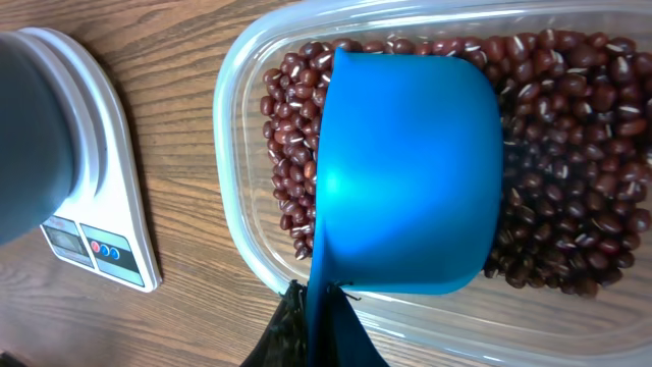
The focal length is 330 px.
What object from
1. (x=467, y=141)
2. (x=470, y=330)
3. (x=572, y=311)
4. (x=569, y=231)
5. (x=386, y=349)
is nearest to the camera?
(x=467, y=141)

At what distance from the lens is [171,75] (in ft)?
0.754

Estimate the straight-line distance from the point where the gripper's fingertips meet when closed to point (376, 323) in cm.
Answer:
13.7

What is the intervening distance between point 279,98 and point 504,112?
0.271ft

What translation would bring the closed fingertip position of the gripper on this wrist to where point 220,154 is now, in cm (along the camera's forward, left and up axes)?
(3.7, 4.1, 4.6)

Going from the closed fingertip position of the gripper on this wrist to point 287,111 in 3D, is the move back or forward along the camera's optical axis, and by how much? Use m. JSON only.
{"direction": "forward", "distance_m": 0.037}

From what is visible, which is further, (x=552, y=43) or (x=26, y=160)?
(x=26, y=160)

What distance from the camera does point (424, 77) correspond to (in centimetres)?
9.8

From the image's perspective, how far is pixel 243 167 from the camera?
13.9 cm

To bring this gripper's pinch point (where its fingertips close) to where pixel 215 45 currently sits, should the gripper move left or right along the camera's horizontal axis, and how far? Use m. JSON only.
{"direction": "left", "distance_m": 0.068}

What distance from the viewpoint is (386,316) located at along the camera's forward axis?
21.0 centimetres

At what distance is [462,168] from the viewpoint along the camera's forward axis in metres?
0.092

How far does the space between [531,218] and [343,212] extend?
7.5 centimetres

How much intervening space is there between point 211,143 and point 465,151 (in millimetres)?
184

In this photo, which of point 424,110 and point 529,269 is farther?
point 529,269

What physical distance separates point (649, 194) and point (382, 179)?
0.090 m

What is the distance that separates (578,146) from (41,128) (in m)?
0.280

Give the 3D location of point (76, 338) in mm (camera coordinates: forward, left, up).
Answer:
(429, 323, -206)

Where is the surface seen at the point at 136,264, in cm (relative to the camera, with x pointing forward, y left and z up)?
(28.4, 16.2, -7.1)

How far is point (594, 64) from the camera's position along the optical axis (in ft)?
0.323

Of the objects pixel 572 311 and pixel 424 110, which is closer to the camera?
pixel 424 110

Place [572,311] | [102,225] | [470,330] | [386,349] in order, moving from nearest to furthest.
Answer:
[572,311] → [470,330] → [386,349] → [102,225]

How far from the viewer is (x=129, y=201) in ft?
0.857

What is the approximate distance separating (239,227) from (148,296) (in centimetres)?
24.7

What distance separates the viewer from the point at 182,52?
0.220 meters

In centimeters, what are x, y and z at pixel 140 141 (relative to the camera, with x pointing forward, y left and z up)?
(26.3, 14.6, 3.3)

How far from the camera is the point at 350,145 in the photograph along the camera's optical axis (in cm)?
9.2
